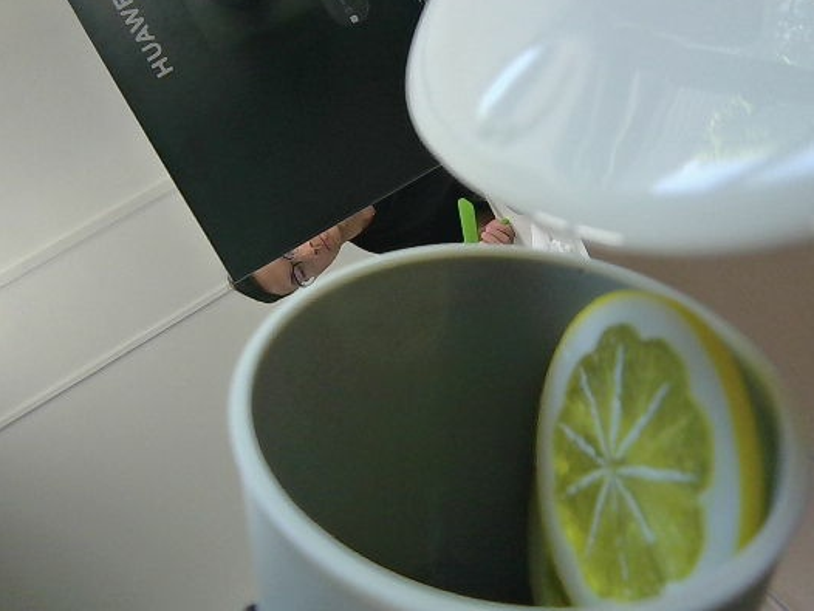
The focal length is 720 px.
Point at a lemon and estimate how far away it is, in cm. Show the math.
Location: (650, 486)
Edges: (537, 445), (761, 453)
Apparent size = sqrt((761 - 537)^2 + (453 - 445)^2) = 224 px
Physical size: about 3.7 cm
Depth = focal length * physical size / apparent size = 720 * 3.7 / 224 = 11.9 cm
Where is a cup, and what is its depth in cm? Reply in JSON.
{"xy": [384, 393], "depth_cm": 13.6}
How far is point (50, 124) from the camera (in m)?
2.388
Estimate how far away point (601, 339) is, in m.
0.127
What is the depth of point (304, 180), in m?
0.731
